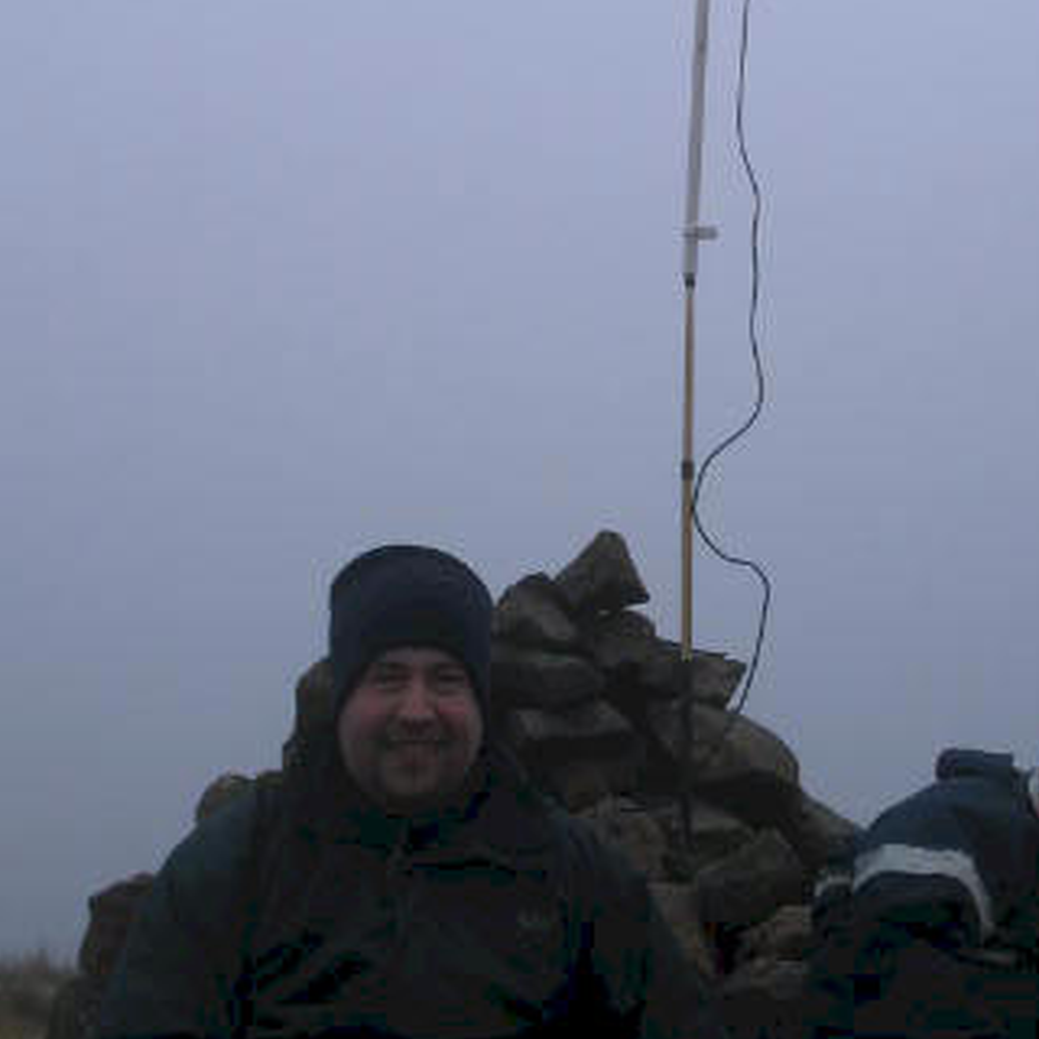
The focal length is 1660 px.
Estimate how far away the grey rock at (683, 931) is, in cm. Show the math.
Opposite edges: (665, 881), (711, 980)
Real size ≈ 41.0 cm
Size in the image = √((711 − 665)² + (980 − 881)²) = 109 px
Distance from the camera = focal length × real size ÷ size in the image = 1660 × 41.0 ÷ 109 = 624.4 cm
